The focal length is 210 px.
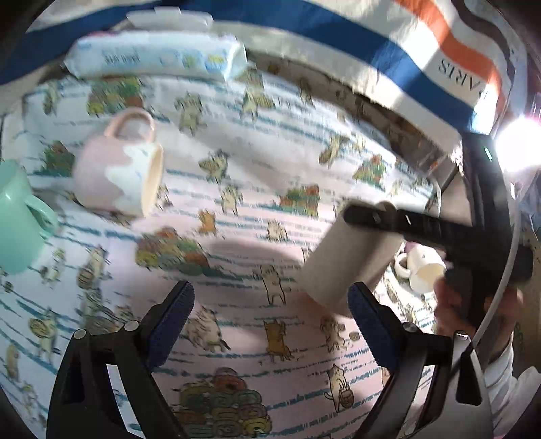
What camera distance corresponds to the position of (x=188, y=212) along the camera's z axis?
24.4cm

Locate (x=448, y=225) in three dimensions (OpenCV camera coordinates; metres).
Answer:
(0.113, 0.000, 0.095)

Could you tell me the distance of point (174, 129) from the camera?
0.208 metres

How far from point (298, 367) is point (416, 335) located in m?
0.137

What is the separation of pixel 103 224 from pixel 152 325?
0.553 feet

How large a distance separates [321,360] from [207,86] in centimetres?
30.5

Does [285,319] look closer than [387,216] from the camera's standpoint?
No

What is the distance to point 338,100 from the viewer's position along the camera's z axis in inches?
14.38

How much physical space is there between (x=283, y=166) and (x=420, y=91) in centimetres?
31.6

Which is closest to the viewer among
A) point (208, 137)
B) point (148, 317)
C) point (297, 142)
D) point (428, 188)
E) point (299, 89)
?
point (148, 317)

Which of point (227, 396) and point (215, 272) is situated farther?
point (215, 272)

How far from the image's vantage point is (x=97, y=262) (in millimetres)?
148

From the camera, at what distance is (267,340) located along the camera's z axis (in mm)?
170

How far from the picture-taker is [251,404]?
12.0 centimetres

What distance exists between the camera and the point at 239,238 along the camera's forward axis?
0.248 m

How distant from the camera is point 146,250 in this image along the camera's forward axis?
18.0cm

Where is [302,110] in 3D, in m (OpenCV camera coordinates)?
(0.041, -0.144, 0.230)

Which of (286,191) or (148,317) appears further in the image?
(286,191)

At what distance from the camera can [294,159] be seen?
276 millimetres

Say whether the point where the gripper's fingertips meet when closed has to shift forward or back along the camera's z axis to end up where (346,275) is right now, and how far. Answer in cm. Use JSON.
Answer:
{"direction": "forward", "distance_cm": 3.5}

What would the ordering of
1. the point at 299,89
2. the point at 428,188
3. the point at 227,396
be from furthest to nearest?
the point at 428,188 → the point at 299,89 → the point at 227,396

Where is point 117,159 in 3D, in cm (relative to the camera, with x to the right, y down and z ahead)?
(-14.3, -6.2, 15.0)

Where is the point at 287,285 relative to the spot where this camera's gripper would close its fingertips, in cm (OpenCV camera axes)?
(2.1, 3.3, 9.4)

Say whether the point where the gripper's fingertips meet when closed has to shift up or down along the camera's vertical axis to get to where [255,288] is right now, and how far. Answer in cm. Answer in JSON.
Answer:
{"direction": "down", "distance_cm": 3.0}

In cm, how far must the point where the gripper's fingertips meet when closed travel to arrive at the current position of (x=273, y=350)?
8.5

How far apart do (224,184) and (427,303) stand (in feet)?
1.424

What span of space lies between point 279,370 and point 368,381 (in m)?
0.110
